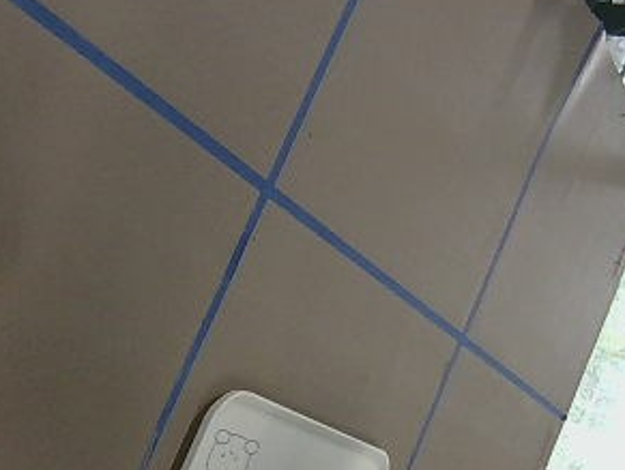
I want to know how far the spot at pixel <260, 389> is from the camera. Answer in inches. About 32.5 inches.
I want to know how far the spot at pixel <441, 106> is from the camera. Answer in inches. About 37.2 inches.
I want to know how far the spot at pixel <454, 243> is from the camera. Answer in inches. About 40.3 inches.
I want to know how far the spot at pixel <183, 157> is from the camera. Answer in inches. About 27.6 inches.
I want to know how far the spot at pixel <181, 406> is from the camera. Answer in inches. About 29.7 inches.
